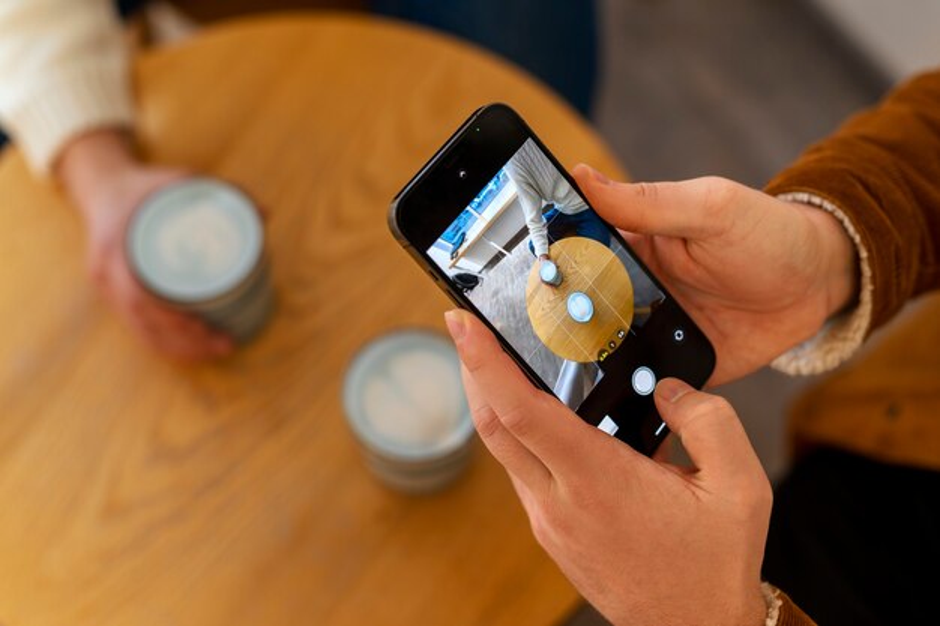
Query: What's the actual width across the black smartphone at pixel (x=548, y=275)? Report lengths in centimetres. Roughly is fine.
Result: 6 cm
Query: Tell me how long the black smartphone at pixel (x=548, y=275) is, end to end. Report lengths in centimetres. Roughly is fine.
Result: 14 cm
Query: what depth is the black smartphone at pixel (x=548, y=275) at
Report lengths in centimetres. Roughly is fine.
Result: 50 cm
